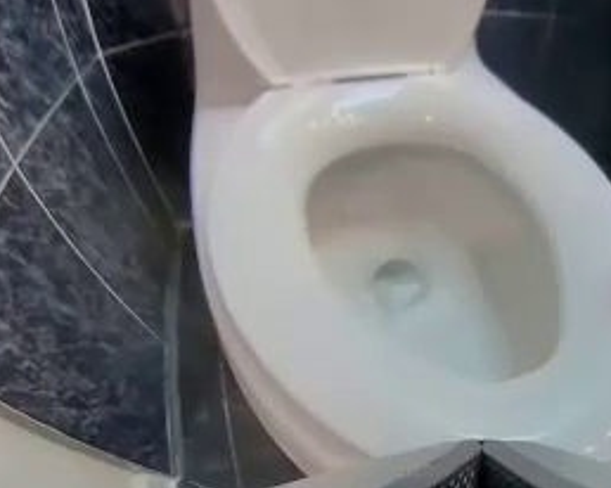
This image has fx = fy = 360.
Depth-wise, which is further back, the point at (259, 448) or the point at (507, 467)? Answer: point at (259, 448)
Depth-wise, which is further back, the point at (152, 169) or the point at (481, 174)? Answer: point at (152, 169)
Depth-wise, which is further back, the point at (562, 470) or the point at (204, 342)? Answer: point at (204, 342)
